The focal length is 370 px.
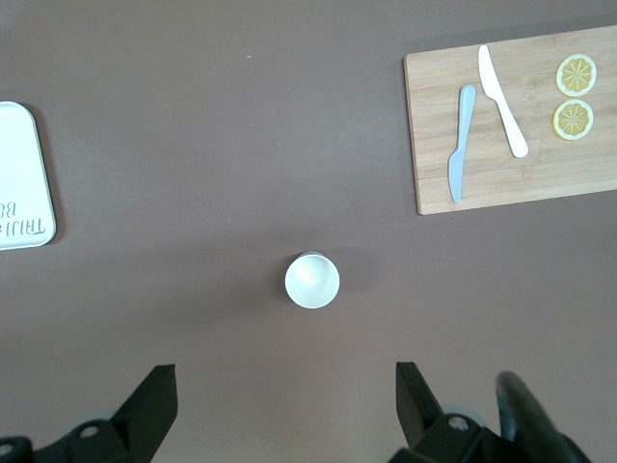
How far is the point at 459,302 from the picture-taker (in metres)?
0.603

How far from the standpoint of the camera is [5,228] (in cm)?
58.1

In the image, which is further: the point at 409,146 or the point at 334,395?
the point at 334,395

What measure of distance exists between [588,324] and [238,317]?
1.885 ft

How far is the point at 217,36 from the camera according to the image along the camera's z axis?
54.8 cm

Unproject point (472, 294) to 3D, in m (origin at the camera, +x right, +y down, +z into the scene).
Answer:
(0.262, 0.100, 0.601)

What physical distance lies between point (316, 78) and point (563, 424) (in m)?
0.705

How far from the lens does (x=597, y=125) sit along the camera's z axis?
0.558 m

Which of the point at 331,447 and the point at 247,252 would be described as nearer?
the point at 247,252

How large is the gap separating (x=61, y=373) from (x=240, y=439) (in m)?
0.320

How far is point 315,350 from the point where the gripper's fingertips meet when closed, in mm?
470

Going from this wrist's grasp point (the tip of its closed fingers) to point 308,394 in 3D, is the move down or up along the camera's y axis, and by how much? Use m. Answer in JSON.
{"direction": "down", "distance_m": 0.212}

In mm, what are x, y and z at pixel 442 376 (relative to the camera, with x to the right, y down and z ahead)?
(221, 240, 620)

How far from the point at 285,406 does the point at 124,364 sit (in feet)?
0.911

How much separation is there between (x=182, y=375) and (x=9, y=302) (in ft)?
1.001

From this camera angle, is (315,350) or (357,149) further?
(315,350)

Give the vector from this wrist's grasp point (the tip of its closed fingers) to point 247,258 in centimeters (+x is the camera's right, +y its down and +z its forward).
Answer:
(-9.0, -1.9, 43.0)

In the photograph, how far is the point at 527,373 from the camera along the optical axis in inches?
24.39

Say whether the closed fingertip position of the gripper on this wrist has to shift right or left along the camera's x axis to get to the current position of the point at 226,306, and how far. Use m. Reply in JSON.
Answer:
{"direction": "left", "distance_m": 0.126}

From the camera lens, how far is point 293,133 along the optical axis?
0.567 metres

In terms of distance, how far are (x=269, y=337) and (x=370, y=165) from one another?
0.319 metres

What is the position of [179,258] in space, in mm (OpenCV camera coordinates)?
(-208, 41, 593)

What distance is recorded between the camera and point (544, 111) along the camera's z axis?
0.555m

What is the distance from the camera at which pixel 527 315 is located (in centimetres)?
60.6

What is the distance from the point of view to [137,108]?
1.843 ft
